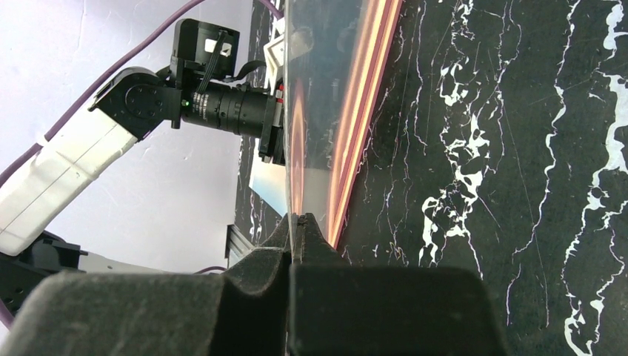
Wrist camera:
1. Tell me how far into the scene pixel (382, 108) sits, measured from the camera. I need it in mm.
390 mm.
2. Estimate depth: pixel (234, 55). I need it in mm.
386 mm.
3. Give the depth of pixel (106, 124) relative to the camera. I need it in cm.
33.3 cm.
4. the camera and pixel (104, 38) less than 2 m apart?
Yes.
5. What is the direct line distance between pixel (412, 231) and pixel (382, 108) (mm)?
150 mm.
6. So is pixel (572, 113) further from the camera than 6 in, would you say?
Yes.
